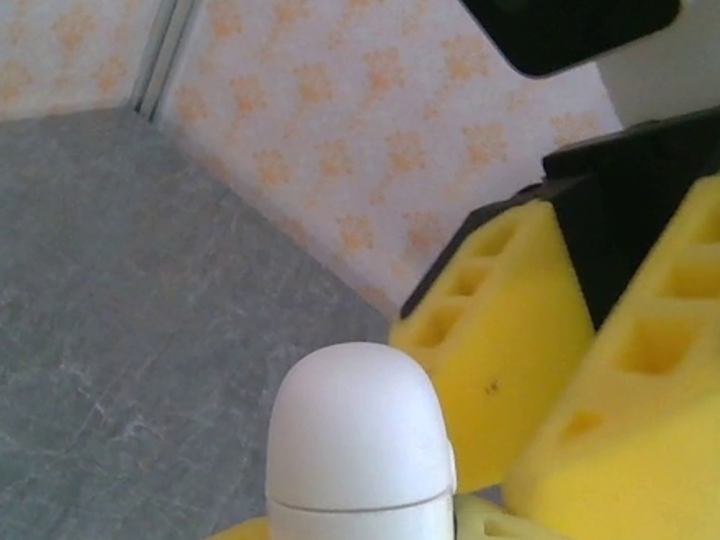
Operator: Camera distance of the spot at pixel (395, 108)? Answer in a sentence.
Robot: Its depth is about 74.9 cm.
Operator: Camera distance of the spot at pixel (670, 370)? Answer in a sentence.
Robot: Its depth is about 8.9 cm.
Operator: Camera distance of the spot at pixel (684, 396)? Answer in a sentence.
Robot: Its depth is about 7.6 cm.
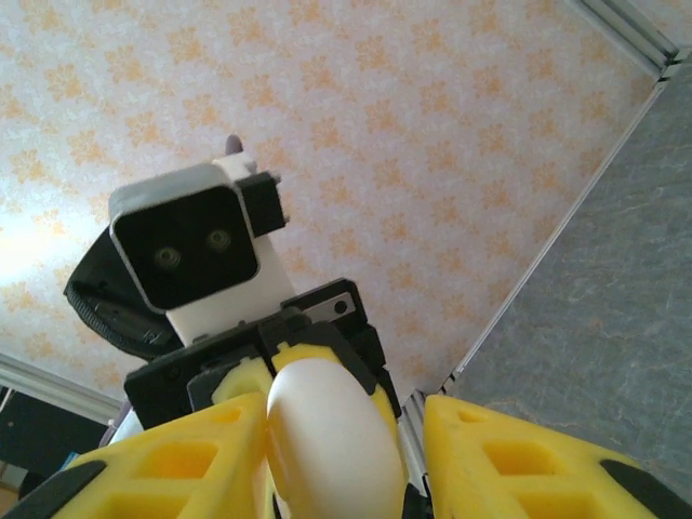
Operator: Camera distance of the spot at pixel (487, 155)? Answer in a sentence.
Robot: Its depth is about 72.9 cm.
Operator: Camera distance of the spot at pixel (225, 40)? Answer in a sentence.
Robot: Its depth is about 63.5 cm.
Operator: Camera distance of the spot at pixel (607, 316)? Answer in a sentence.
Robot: Its depth is about 52.8 cm.
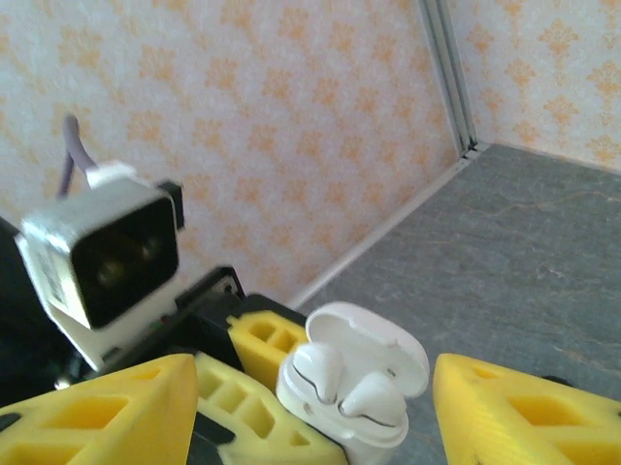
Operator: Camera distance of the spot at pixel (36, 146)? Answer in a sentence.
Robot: Its depth is about 51.2 cm.
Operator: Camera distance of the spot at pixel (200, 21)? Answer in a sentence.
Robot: Its depth is about 54.5 cm.
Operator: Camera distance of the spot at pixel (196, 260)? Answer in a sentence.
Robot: Its depth is about 69.2 cm.
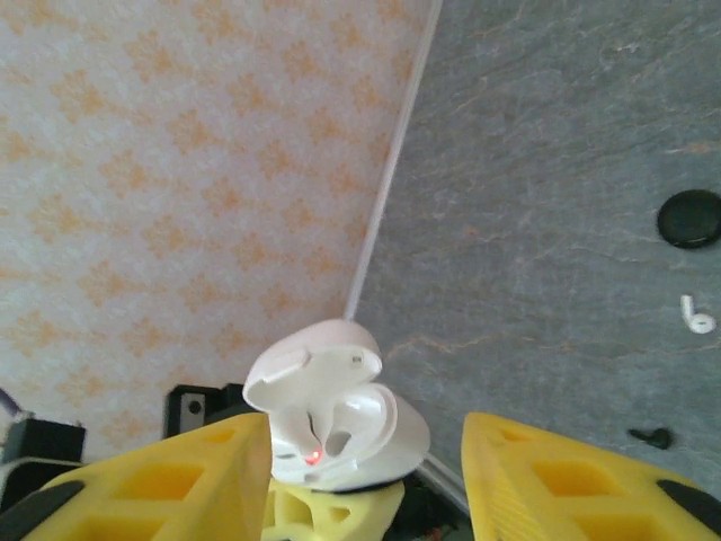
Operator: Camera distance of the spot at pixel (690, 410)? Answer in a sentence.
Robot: Its depth is about 35.2 cm.
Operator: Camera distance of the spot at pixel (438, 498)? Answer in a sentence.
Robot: Its depth is about 52.4 cm.
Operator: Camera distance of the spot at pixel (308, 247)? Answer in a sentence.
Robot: Its depth is about 72.2 cm.
